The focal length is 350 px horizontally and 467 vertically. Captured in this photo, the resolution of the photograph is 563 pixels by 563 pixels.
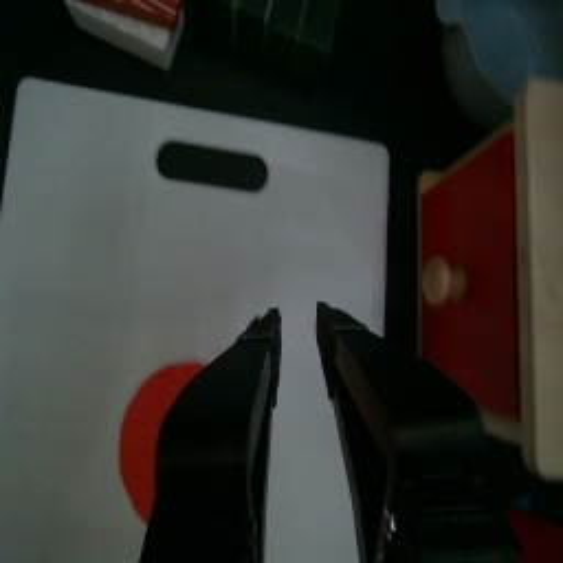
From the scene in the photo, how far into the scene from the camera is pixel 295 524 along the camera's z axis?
0.822 ft

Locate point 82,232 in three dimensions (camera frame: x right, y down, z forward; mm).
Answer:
(-147, -28, 254)

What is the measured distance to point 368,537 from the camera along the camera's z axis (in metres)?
0.098

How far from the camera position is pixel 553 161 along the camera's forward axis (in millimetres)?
187

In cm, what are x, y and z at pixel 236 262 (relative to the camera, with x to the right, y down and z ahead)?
(-3.3, -1.1, 26.9)

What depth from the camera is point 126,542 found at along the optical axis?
233mm

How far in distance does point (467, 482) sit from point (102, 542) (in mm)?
247

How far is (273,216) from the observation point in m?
0.278

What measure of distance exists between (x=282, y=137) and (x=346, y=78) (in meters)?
0.074

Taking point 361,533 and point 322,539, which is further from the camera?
point 322,539

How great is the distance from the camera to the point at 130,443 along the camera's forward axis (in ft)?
0.788

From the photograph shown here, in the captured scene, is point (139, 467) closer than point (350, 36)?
Yes

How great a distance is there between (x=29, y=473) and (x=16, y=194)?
149mm

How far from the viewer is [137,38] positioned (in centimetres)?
26.2

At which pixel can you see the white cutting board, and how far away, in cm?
(133, 243), 25.9 cm

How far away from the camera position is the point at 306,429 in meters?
0.261

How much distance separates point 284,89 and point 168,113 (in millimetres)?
98
